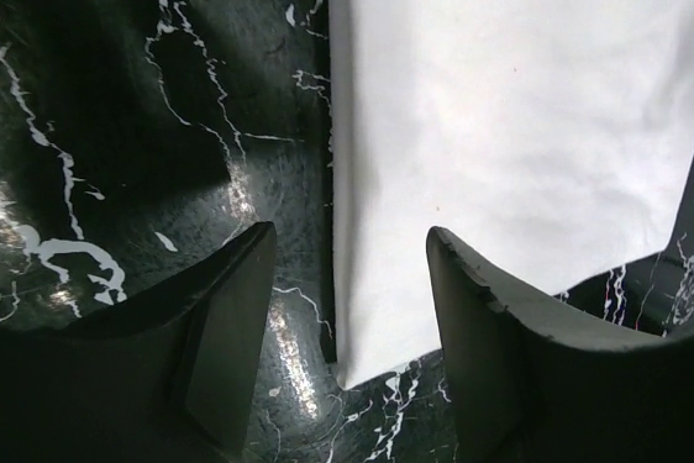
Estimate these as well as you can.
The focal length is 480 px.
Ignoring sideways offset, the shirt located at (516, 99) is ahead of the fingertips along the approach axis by 0.07 metres.
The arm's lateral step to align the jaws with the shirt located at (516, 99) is 0.07 metres to the right.
